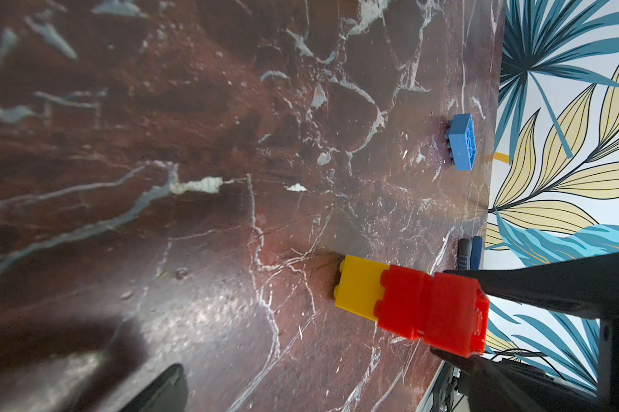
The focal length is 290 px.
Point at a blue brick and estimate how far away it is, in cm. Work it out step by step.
Position in the image: (461, 141)
Edge pixels: (457, 114), (464, 171)
Span in pixels = sqrt((464 - 457)**2 + (171 - 114)**2) = 57 px
Actual span ~ 7.2 cm
Depth = focal length * actual span / span in pixels = 290 * 7.2 / 57 = 36.6 cm
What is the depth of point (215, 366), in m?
0.12
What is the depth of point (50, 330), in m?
0.08
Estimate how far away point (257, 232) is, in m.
0.14
